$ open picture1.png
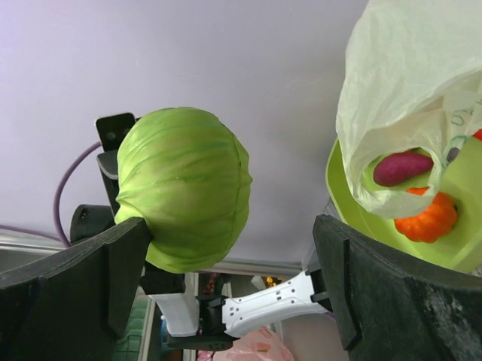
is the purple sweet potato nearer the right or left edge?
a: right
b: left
a
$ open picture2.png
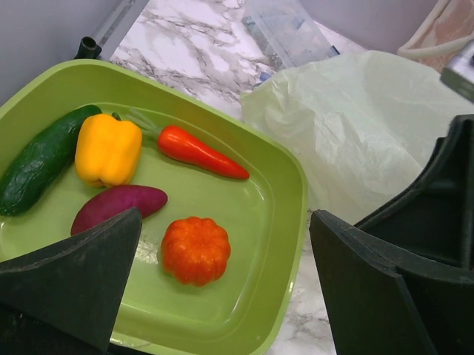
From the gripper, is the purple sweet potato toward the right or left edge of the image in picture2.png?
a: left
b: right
a
